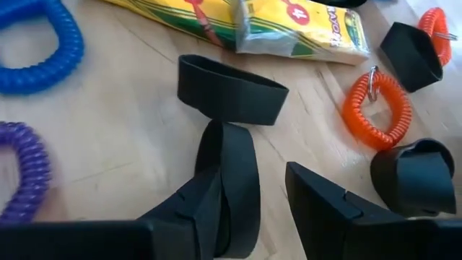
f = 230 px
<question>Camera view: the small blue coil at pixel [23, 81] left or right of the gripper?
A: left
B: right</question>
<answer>A: left</answer>
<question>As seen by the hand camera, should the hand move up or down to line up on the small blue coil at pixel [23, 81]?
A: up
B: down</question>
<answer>A: up</answer>
